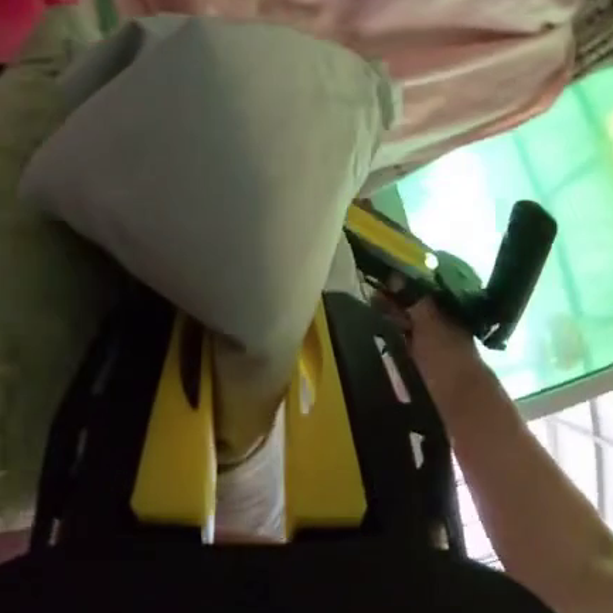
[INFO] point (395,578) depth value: 51 mm.
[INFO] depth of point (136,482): 64 mm.
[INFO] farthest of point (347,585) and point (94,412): Point (94,412).
